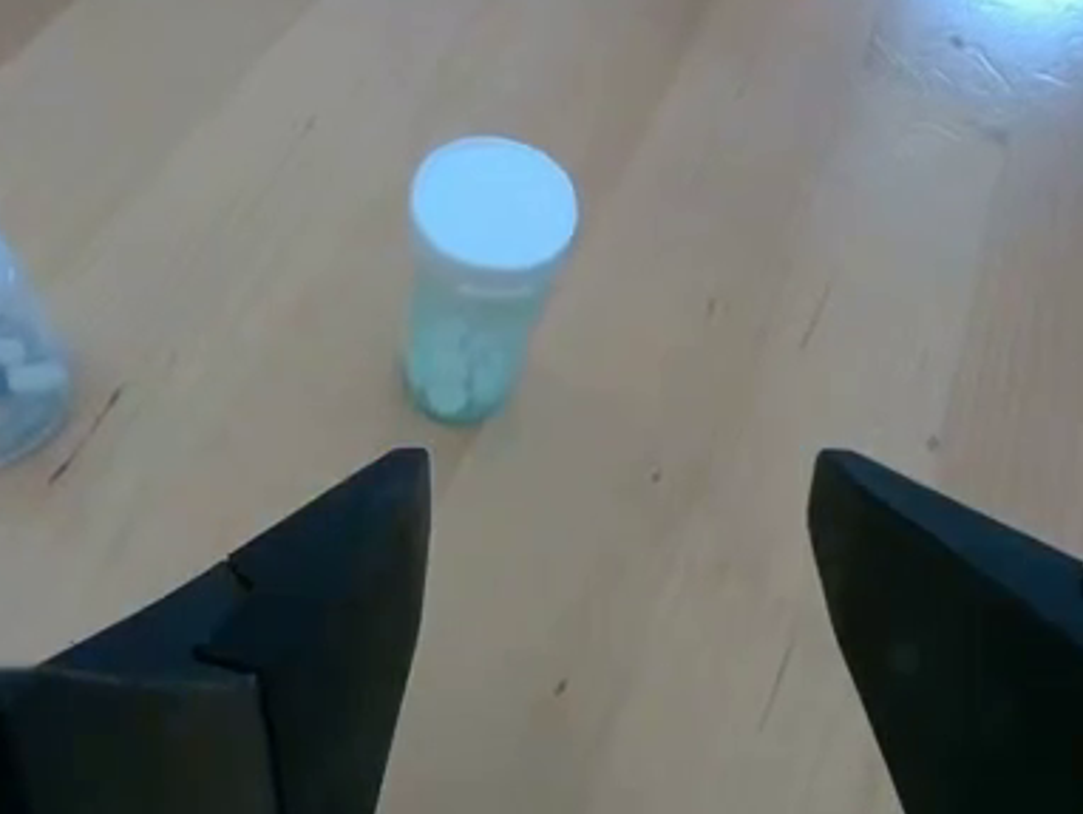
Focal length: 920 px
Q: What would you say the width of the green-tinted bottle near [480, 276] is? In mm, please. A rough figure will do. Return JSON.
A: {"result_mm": 22}
